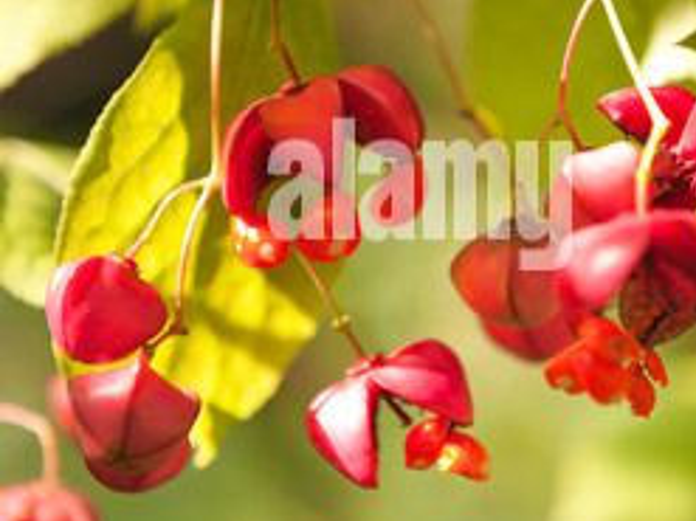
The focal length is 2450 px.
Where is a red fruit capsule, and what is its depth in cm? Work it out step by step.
Location: (131, 418)
Edges: (71, 401), (190, 429)
Apparent size = √((190 - 71)² + (429 - 401)²) = 122 px
Real size ≈ 1.2 cm
Depth = focal length × real size / apparent size = 2450 × 1.2 / 122 = 24.1 cm
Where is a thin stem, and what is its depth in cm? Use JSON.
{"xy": [218, 128], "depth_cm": 24.0}
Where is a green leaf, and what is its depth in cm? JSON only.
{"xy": [176, 156], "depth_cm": 25.1}
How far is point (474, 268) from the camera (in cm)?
23.6
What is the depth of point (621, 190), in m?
0.218
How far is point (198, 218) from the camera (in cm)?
25.2
